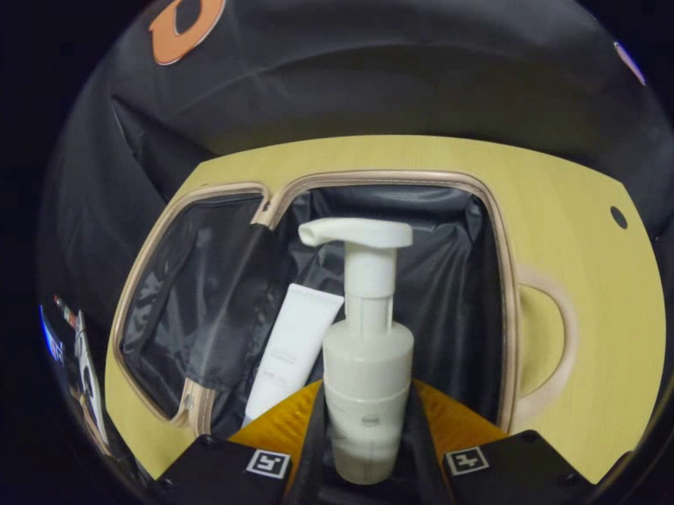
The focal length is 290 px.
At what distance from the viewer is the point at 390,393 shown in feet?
0.309

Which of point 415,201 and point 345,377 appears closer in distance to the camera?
point 345,377

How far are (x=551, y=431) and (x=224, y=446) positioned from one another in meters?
0.250

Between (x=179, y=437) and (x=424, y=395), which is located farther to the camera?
(x=179, y=437)

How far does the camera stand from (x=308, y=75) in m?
0.409

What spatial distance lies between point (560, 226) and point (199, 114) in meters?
0.613

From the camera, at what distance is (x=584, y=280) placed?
0.715 feet

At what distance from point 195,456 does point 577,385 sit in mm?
287

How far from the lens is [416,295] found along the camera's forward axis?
0.816 ft

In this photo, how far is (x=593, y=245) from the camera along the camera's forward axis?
243mm

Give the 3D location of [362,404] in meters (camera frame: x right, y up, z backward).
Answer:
(0.009, -0.065, -0.093)

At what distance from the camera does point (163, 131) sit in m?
0.451

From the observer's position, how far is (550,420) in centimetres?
14.6

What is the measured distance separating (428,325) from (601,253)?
9.95 inches

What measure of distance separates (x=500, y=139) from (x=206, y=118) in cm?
53.1

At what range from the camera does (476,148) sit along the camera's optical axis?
0.395 metres

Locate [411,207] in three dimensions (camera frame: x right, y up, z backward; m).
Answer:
(0.073, 0.052, -0.273)

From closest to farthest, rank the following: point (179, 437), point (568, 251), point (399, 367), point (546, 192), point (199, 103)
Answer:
point (399, 367), point (179, 437), point (568, 251), point (546, 192), point (199, 103)

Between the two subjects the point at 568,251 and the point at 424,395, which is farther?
the point at 568,251

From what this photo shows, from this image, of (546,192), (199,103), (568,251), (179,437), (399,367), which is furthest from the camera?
(199,103)

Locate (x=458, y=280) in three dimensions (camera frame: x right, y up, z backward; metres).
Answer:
(0.110, -0.027, -0.242)

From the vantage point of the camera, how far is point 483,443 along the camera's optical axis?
67 mm

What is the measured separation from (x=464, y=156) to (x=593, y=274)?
0.268 meters
